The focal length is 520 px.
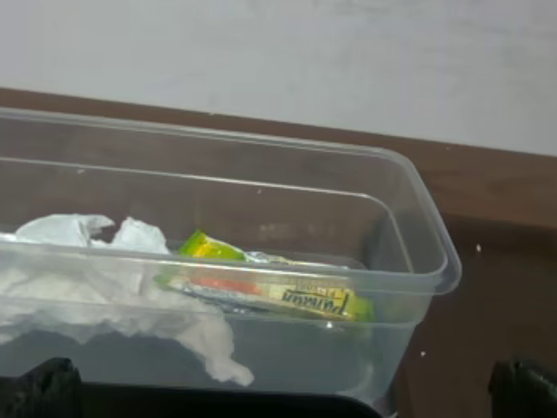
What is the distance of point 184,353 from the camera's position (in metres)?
0.254

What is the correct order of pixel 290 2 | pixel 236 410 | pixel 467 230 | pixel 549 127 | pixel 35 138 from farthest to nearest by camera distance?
pixel 549 127, pixel 290 2, pixel 467 230, pixel 35 138, pixel 236 410

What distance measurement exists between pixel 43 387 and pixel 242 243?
29.1 centimetres

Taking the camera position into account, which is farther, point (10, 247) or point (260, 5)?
point (260, 5)

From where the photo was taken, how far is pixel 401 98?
0.606 meters

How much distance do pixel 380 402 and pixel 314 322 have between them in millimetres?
80

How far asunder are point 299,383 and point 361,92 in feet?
1.359

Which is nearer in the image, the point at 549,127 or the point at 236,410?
the point at 236,410

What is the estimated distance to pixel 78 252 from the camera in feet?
0.704

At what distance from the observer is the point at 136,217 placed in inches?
14.06

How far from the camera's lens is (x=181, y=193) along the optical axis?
348 millimetres

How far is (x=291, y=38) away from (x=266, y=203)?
0.941 ft

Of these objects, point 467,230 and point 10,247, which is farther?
point 467,230

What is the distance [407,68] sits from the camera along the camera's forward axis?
1.926 feet

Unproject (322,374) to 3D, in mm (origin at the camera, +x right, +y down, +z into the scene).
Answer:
(22, 85, 265)

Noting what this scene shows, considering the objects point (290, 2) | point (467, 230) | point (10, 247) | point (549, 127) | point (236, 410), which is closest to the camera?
point (10, 247)

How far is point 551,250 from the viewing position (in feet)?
1.473

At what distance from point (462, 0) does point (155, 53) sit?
0.343 metres

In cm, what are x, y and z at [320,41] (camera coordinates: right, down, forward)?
(4.7, -18.7, 57.2)

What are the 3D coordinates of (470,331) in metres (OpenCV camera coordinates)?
(0.132, 0.084, 0.350)

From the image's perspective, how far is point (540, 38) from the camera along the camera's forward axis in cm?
56.5

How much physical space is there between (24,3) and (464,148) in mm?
528

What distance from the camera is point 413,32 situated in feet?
1.852
